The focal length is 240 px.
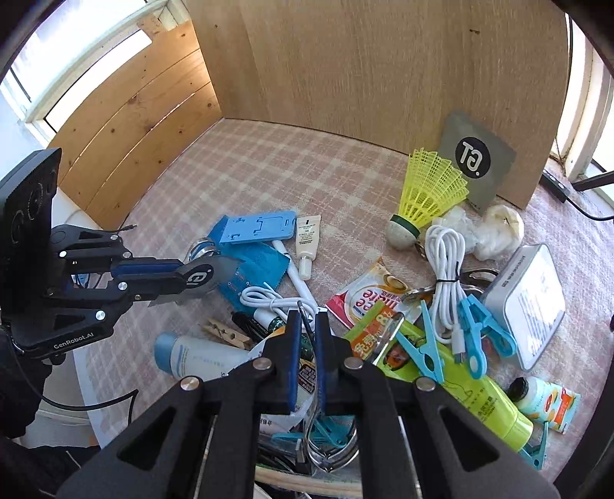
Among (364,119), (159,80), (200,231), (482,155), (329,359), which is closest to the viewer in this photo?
(329,359)

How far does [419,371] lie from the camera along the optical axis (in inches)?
4.85

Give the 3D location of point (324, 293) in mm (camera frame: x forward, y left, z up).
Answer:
(189, -13, -31)

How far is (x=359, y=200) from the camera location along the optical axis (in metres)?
0.221

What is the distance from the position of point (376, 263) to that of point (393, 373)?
84 mm

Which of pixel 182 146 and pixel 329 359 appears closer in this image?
pixel 329 359

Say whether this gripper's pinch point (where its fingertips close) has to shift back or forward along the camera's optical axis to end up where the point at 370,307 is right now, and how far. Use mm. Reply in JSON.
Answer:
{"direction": "forward", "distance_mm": 39}

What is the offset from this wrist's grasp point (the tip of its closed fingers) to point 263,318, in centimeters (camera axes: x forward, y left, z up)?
(5.0, 3.6, -1.3)

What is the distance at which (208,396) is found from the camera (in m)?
0.063

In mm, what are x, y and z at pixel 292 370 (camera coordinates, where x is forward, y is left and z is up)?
(77, 6, -41)

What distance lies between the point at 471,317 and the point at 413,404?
0.082m

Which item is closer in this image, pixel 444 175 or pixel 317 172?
pixel 444 175

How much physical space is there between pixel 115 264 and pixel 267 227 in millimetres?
144

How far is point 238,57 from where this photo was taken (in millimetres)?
266

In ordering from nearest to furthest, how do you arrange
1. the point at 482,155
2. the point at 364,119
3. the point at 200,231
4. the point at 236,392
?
the point at 236,392 → the point at 482,155 → the point at 364,119 → the point at 200,231

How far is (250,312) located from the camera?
0.641ft

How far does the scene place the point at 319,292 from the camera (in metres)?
0.191

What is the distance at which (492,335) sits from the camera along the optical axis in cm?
10.6

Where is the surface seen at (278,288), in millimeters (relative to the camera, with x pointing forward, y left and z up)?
(203, 26, -29)

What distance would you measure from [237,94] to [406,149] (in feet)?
1.046

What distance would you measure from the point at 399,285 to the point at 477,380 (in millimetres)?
90

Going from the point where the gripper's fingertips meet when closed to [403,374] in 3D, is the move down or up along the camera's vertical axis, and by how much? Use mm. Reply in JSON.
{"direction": "down", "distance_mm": 39}

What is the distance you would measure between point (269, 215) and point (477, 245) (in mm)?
194

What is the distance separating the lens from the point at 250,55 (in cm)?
25.2

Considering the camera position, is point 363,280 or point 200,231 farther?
point 200,231

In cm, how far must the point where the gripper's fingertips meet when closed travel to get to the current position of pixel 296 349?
4.2

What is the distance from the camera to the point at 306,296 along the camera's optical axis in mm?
183
